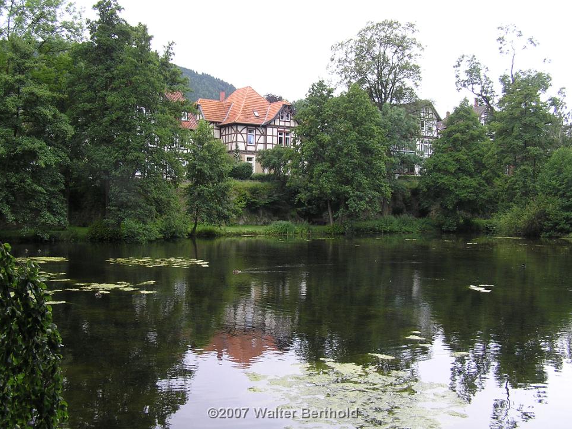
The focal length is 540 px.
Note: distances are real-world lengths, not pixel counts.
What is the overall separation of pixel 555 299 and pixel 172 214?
25.4m

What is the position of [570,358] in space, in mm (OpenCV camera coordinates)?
(4680, 2372, 8931)

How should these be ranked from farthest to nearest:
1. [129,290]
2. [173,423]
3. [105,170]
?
[105,170] → [129,290] → [173,423]

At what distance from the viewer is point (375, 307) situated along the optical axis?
13183 mm

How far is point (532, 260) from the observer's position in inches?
981

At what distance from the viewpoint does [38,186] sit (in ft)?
97.5

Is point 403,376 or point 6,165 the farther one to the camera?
point 6,165

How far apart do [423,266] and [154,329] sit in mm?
13994

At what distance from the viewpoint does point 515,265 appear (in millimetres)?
22458

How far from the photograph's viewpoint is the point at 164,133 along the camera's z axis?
3293 centimetres

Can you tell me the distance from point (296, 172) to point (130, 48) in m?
19.5

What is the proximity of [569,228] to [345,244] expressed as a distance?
20.6 meters

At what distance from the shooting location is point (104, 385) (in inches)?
289

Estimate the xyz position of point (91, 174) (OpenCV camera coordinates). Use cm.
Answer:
(-1209, -250, 3365)

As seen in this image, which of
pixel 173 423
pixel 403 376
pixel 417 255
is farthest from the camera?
pixel 417 255

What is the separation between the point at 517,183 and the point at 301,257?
28.0 metres

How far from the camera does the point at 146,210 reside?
3299 centimetres

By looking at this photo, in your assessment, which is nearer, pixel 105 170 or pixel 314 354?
pixel 314 354

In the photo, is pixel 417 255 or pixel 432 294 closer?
pixel 432 294

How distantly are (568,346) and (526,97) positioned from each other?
1614 inches

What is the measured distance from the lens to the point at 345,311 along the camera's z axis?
496 inches

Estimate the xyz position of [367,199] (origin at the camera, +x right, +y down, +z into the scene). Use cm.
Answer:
(671, -122, 4476)

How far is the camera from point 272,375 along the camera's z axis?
7818 millimetres
